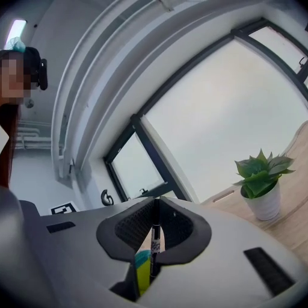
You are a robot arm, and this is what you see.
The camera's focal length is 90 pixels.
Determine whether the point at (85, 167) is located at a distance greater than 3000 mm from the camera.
No.
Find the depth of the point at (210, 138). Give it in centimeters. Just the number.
71.0
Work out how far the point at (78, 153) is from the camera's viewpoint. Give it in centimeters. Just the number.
132.3
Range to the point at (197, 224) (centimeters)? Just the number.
5.1
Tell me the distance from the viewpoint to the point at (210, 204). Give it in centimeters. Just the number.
38.7
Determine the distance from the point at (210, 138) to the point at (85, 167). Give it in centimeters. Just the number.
194.6
